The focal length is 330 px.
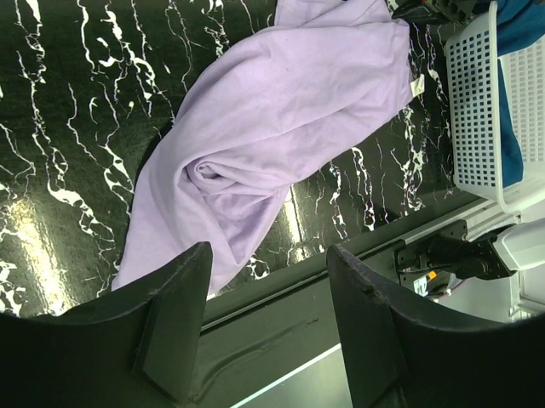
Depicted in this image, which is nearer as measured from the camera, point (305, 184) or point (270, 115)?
point (270, 115)

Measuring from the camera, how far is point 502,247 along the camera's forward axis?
480mm

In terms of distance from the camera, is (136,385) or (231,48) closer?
(136,385)

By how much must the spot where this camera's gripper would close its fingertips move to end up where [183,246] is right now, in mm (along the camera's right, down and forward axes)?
(-104, 27, 241)

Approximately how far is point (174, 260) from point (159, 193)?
271 millimetres

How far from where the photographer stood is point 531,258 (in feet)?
1.50

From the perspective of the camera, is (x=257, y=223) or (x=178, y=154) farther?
(x=257, y=223)

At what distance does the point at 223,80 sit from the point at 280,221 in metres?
0.20

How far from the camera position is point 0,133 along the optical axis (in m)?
0.32

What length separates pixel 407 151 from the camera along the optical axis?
579 millimetres

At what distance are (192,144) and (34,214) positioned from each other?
18.0 centimetres

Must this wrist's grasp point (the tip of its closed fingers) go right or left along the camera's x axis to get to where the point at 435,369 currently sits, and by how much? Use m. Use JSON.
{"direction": "right", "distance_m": 0.029}

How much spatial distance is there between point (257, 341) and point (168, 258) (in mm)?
181

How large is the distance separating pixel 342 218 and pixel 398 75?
0.774 feet

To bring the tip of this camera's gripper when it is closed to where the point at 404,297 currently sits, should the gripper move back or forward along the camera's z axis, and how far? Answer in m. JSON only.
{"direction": "back", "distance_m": 0.064}

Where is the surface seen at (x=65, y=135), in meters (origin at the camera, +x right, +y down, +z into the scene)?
(-0.218, -0.075, 0.344)

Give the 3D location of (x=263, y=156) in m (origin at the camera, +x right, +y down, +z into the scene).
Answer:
(-0.013, -0.062, 0.407)

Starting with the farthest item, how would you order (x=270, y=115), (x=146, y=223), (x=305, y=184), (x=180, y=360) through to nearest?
(x=305, y=184) → (x=270, y=115) → (x=146, y=223) → (x=180, y=360)

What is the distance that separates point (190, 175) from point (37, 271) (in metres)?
0.19

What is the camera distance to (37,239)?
0.34 meters

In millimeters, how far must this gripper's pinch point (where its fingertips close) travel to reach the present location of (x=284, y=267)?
345

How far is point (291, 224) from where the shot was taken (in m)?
0.48

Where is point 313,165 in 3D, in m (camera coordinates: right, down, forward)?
(0.055, -0.058, 0.458)

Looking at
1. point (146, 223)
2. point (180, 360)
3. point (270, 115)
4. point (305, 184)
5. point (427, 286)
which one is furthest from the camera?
point (427, 286)

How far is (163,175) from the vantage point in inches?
13.67

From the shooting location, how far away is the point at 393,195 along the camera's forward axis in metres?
0.57

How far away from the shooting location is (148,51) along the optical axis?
0.37m
